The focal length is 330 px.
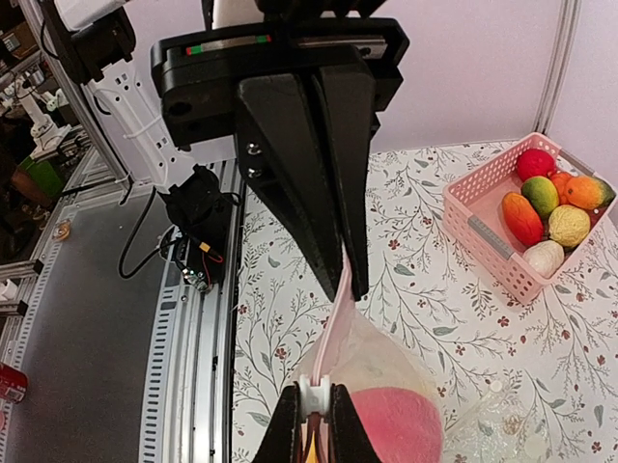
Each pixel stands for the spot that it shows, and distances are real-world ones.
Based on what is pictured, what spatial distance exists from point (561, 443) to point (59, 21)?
2.555 ft

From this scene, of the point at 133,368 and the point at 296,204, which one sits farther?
the point at 133,368

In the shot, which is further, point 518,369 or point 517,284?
point 517,284

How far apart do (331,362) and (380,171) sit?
558 millimetres

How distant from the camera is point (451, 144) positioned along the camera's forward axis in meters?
0.711

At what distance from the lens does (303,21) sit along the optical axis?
0.099 meters

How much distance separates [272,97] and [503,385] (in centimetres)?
42.5

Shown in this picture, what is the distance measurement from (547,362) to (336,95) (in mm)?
454

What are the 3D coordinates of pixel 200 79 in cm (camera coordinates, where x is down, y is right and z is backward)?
(-4.7, -3.4, -9.2)

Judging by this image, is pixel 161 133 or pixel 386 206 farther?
pixel 386 206

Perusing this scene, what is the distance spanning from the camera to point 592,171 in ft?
1.411

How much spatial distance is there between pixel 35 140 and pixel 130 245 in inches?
33.26

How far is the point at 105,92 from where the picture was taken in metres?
0.326

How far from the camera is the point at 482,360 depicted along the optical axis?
1.203 ft

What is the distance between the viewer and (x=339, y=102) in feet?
0.332

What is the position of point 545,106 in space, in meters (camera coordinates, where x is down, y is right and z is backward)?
(-0.294, 0.560, -0.609)

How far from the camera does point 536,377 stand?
1.092ft

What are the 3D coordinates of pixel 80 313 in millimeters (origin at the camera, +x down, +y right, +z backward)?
(158, -431, -500)

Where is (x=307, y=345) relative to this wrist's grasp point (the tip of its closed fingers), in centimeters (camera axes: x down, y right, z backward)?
(10.3, -0.5, -32.9)

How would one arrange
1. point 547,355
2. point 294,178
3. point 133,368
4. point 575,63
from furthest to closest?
1. point 575,63
2. point 133,368
3. point 547,355
4. point 294,178

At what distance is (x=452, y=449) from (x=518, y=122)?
71.3 cm

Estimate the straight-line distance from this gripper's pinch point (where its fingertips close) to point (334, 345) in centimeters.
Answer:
1.8

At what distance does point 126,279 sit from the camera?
21.20 inches

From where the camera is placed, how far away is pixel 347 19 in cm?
10.8

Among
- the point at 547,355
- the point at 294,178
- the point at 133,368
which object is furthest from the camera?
the point at 133,368

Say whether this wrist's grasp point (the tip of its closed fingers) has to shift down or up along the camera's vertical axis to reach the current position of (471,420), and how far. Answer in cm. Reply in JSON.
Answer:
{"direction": "down", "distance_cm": 17.9}

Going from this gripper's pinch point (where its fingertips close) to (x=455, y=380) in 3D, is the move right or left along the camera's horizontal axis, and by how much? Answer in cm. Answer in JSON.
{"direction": "right", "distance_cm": 18.1}
